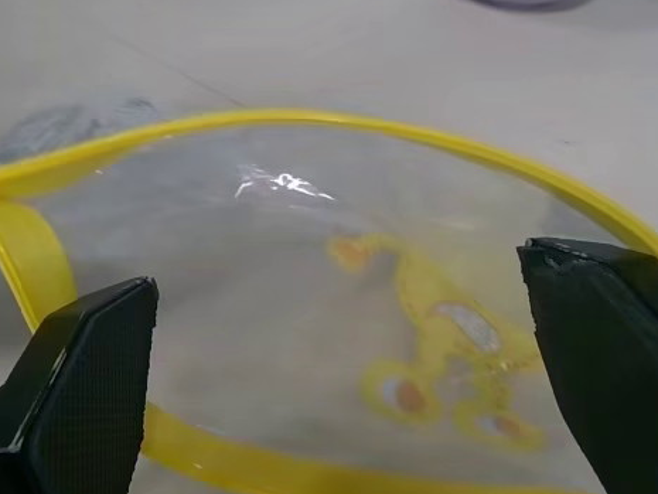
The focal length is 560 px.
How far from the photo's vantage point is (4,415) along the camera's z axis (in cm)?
5.9

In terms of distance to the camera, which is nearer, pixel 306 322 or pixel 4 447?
pixel 4 447

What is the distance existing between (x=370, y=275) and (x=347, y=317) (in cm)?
1.6

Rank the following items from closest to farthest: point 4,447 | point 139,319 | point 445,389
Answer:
point 4,447 → point 139,319 → point 445,389

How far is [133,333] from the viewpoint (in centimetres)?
8.9

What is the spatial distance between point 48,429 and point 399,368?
0.384 ft

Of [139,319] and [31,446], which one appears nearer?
[31,446]

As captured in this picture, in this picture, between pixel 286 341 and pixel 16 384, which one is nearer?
pixel 16 384

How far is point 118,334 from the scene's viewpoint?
0.081 metres

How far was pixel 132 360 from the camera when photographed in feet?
0.286

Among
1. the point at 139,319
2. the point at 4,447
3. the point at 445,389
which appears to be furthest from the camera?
the point at 445,389

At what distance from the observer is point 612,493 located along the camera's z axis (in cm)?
7.7

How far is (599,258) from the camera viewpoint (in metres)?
0.080

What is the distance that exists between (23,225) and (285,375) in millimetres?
79

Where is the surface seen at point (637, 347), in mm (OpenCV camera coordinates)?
(37, 12, 70)

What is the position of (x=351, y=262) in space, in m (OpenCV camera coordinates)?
(0.007, 0.005, 0.188)

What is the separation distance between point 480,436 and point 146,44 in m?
0.277

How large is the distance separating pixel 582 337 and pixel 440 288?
0.297 ft

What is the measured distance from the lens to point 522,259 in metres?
0.102

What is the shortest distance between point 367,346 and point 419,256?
0.034 meters

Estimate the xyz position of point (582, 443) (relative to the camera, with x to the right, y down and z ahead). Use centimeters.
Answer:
(3.6, 2.8, 8.4)

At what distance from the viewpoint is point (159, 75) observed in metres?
0.287

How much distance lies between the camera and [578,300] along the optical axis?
83 millimetres
